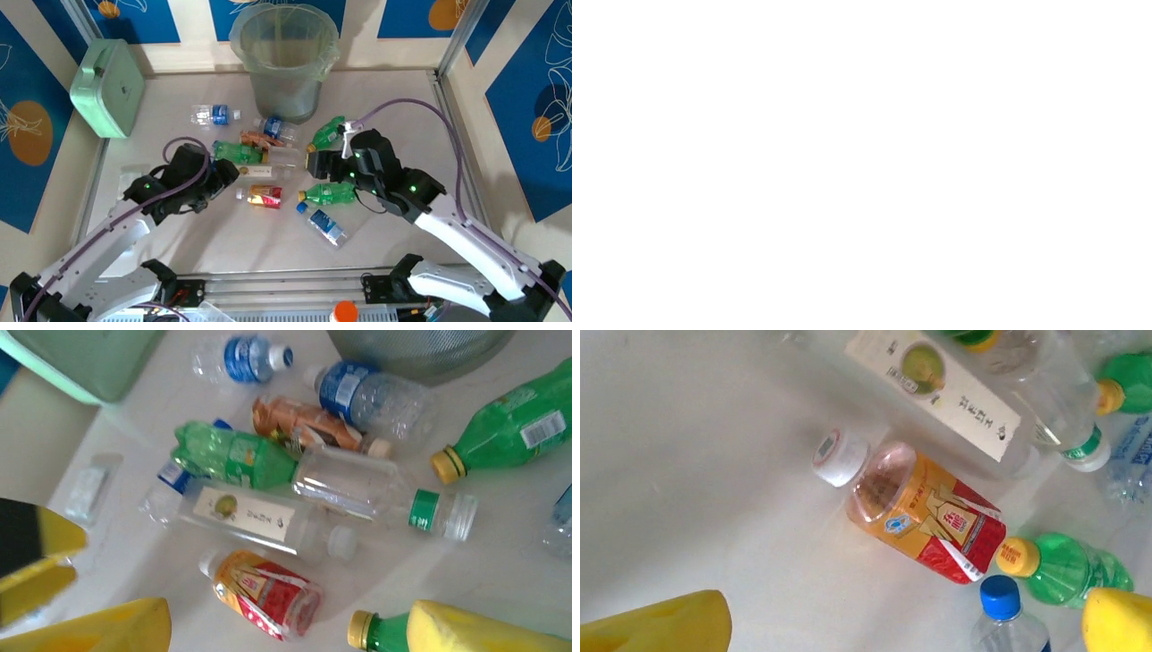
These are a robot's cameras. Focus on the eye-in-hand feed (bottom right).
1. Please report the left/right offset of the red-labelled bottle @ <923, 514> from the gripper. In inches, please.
right 0.4 inches
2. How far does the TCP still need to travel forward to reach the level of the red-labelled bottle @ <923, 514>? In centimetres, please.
11.6 centimetres
